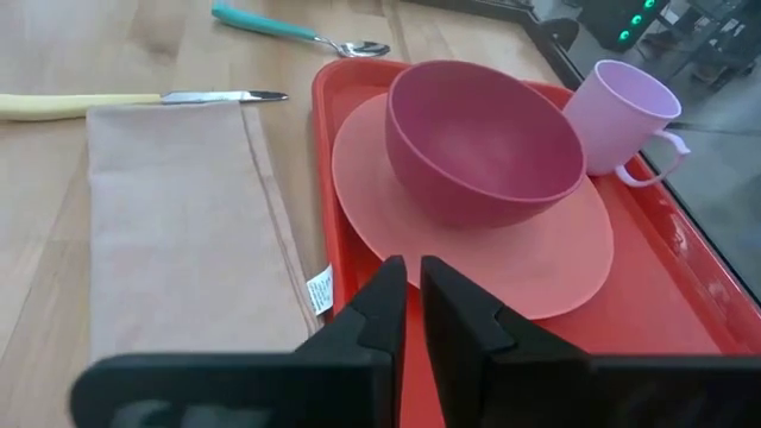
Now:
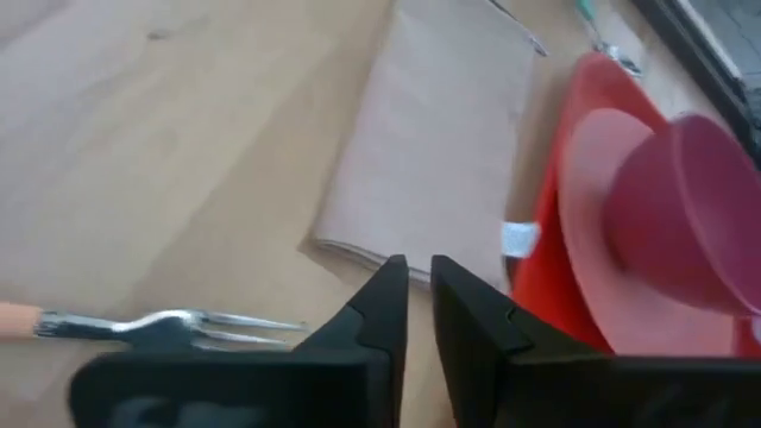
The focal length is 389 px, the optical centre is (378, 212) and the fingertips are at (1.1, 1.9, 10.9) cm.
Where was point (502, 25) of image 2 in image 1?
[205, 113]
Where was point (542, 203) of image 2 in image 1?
[332, 226]
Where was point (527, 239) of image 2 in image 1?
[330, 281]
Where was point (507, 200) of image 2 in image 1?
[298, 258]
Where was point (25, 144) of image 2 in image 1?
out of view
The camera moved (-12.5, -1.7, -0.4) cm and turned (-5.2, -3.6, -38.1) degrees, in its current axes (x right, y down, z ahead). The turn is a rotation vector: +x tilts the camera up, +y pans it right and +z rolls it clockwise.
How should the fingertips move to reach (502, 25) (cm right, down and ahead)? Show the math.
Match in image 1: (205, 113)
Lens distortion: small
Corrected for the turn = (205, 113) rotated by (5.2, 3.6, 38.1) degrees = (336, -2)
Shift in x = 336 - 502 = -166 px
Pixels from centre = 336 - 378 = -42 px
Depth = (focal length * move right - pixels from centre * move ahead) / shift = (389 * (-12.5) - (-42) * (-0.4)) / (-166) = (-4862.5 - 16.8) / (-166) = -4879.3 / (-166) = 29.4 cm
Right of the camera: about 9.4 cm
Down from the camera: about -14.3 cm
From the fingertips = (right, down, depth) - fingertips = (9.4, -14.3, 29.4) - (1.1, 1.9, 10.9) = (8.3, -16.2, 18.5) cm
Would the fingertips close on that exact spot? no
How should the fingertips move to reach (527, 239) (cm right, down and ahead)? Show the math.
Match in image 1: (330, 281)
Lens distortion: small
Corrected for the turn = (330, 281) rotated by (5.2, 3.6, 38.1) degrees = (333, 211)
Shift in x = 333 - 527 = -194 px
Pixels from centre = 333 - 378 = -45 px
Depth = (focal length * move right - pixels from centre * move ahead) / shift = (389 * (-12.5) - (-45) * (-0.4)) / (-194) = (-4862.5 - 18) / (-194) = -4880.5 / (-194) = 25.2 cm
Right of the camera = (x - centre x) * depth / focal length = (527 - 378) * 25.2 / 389 = 9.7 cm
Down from the camera = (y - centre y) * depth / focal length = (239 - 212) * 25.2 / 389 = 1.7 cm
From the fingertips = (right, down, depth) - fingertips = (9.7, 1.7, 25.2) - (1.1, 1.9, 10.9) = (8.6, -0.2, 14.3) cm
Would the fingertips close on that exact spot? no
